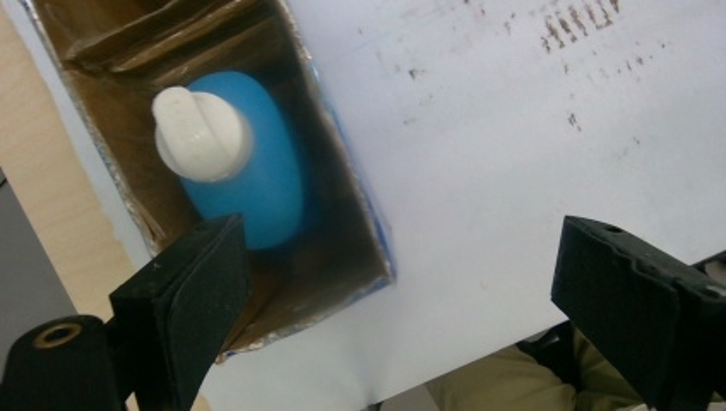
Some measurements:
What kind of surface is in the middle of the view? A flat white surface with dark smudges
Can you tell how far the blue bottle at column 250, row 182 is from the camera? 6 in.
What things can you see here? An open box with a blue and white bottle inside, a white surface with dark marks, some light wood, black gripper fingers and part of someone's khaki clothing.
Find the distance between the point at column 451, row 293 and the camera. 13 in.
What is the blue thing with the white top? A pump bottle
